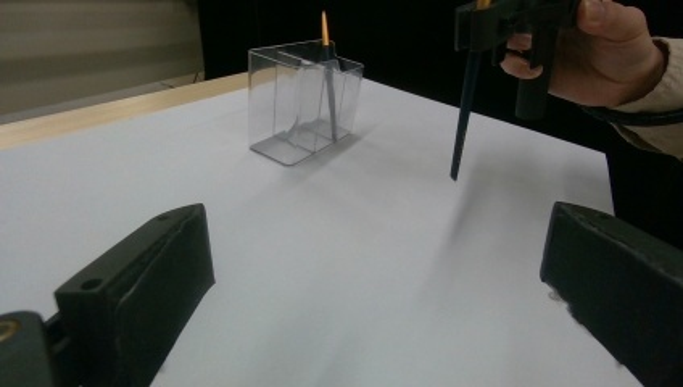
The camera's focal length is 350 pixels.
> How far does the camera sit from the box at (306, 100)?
32.6cm
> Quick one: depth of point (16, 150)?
30.4cm
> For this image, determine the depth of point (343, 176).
35.4cm
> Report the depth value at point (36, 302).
19.2cm
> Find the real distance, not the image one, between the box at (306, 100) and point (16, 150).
25.7cm
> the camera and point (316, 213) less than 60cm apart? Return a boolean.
true
